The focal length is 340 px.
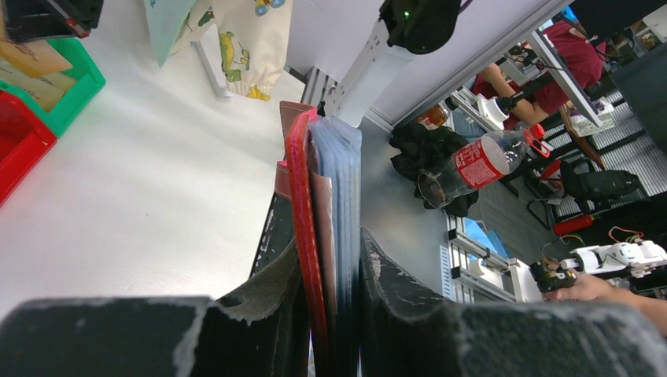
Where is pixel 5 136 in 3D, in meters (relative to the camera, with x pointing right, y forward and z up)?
(-0.406, 0.410, 0.065)

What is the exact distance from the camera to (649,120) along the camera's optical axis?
11.483ft

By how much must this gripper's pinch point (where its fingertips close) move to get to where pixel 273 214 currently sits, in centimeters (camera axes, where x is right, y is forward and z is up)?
(-11.6, 46.4, -2.6)

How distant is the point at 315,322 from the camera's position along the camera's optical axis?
9.1 cm

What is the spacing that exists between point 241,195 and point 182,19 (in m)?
0.281

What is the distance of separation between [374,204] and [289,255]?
2.278ft

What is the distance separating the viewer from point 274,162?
2.198 ft

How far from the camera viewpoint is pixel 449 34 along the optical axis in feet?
1.399

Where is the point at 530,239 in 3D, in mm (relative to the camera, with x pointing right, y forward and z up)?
(1914, 3378, -505)

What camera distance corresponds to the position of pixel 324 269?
0.088 meters

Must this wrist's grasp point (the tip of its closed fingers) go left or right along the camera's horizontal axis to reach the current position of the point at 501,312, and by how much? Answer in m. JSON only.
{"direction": "right", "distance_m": 0.018}

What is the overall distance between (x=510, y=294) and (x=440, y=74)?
2.095 feet

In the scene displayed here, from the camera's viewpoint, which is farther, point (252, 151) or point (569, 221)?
point (569, 221)

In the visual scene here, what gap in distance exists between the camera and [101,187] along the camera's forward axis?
1.505 feet

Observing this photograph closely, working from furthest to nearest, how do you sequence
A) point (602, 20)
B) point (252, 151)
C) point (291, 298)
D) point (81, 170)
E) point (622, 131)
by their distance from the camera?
point (622, 131), point (602, 20), point (252, 151), point (81, 170), point (291, 298)

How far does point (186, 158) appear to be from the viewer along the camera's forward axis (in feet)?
1.824

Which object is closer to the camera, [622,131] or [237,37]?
[237,37]

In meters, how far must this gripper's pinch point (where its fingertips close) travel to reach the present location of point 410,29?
0.351

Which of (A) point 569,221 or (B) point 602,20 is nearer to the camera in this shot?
(B) point 602,20

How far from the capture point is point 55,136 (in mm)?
426

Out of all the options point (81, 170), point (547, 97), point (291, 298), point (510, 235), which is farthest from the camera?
point (510, 235)

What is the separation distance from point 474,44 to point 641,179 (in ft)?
13.018

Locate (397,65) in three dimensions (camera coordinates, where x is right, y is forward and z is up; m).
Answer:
(0.084, 0.485, 0.177)

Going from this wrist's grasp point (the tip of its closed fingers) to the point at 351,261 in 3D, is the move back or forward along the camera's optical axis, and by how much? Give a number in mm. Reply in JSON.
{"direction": "back", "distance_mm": 58}

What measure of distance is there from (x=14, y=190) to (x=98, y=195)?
0.269 ft

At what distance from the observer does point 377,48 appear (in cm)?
47.2

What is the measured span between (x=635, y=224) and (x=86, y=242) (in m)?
4.695
